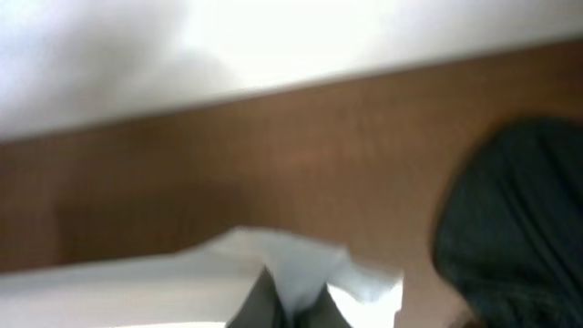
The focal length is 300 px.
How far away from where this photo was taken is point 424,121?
0.473m

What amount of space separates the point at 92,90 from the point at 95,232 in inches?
9.36

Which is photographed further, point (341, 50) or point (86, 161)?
point (86, 161)

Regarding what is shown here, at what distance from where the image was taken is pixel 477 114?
0.464 m

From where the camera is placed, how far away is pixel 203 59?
0.438 m

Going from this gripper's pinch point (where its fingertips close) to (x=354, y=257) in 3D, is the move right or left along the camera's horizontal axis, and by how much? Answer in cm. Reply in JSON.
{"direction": "right", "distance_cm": 9.7}

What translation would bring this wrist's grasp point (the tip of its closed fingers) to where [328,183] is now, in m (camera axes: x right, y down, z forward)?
(0.063, -0.002, 0.372)

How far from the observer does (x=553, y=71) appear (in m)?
0.467

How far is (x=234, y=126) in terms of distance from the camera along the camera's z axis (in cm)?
51.8

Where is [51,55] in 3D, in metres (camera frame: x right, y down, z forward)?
(-0.317, -0.144, 0.390)

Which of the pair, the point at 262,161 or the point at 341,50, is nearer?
the point at 341,50

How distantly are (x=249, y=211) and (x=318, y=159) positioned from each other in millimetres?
139

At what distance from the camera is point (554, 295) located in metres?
0.370

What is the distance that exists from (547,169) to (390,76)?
26.5 cm

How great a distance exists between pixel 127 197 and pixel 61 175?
0.149 m

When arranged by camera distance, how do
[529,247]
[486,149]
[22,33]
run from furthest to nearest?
[486,149]
[529,247]
[22,33]

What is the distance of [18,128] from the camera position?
55.2 cm

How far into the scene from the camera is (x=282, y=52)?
0.443 meters

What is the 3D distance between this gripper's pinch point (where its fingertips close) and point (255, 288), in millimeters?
26

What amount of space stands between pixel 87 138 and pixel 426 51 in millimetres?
624

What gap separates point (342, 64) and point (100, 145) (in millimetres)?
460

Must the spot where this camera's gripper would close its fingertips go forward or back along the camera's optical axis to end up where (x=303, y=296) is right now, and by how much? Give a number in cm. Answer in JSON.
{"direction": "back", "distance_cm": 2.9}

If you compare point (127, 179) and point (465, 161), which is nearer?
point (465, 161)

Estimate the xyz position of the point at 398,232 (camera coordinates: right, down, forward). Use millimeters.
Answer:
(161, 103, 433)

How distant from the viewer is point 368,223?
442 mm

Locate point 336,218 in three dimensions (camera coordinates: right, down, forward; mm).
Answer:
(73, 84, 451)

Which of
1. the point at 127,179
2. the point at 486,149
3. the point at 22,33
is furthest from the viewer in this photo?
the point at 127,179
